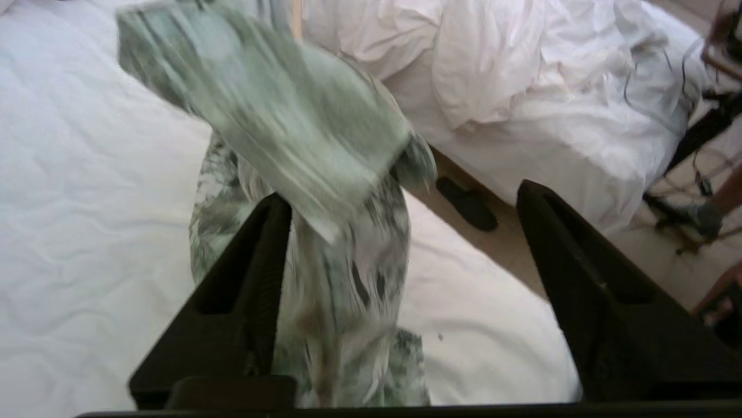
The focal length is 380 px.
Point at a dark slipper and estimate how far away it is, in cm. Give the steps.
Position in the image: (465, 199)
Edge pixels: (442, 177), (494, 229)
Span in the image = sqrt((494 - 442)^2 + (229 - 177)^2) = 74 px
Physical span ≈ 26.5 cm
Depth = focal length * physical span / span in the image = 380 * 26.5 / 74 = 136.1 cm
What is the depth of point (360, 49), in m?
0.961
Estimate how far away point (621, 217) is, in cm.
94.3
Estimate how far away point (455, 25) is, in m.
0.899
